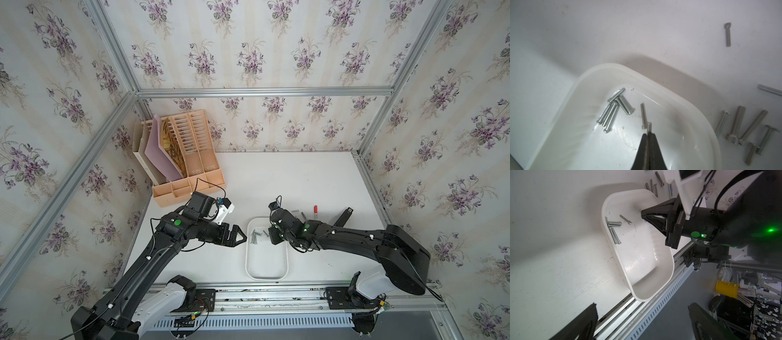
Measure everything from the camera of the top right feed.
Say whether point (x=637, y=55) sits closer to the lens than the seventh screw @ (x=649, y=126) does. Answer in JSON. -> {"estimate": false}
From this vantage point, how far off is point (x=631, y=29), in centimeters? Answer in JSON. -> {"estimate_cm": 17.9}
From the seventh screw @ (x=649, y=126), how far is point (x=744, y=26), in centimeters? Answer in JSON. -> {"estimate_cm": 20.7}
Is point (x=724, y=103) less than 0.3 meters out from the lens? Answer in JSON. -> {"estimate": true}
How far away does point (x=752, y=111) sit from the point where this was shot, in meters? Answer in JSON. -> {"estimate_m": 0.130}
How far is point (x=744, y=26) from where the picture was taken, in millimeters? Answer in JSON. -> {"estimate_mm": 149}
